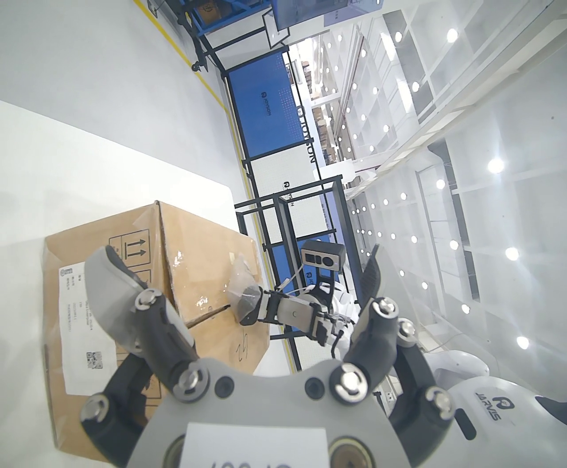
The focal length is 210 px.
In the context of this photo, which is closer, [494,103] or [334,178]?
[334,178]

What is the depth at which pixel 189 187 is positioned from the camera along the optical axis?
22.42 inches

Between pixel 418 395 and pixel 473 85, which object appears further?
pixel 473 85

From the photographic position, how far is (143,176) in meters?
0.409

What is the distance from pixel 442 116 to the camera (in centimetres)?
367.2

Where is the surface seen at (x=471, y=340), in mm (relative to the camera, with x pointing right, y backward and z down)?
(3921, -3874, 2002)

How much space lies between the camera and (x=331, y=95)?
5362 millimetres

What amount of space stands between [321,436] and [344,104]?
674.9 cm

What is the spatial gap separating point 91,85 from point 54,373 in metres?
1.456

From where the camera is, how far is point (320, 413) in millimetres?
51

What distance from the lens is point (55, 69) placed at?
0.842m

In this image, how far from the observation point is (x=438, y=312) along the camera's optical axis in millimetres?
4649

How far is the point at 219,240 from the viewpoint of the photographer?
29.4 cm

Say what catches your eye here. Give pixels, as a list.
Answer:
- box (212, 253)

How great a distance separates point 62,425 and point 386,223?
701.2 centimetres

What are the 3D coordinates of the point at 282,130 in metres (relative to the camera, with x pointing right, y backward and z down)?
(0.179, -3.197, -1.624)

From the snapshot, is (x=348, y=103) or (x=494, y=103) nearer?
(x=494, y=103)

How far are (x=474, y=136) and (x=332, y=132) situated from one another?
3.025 m
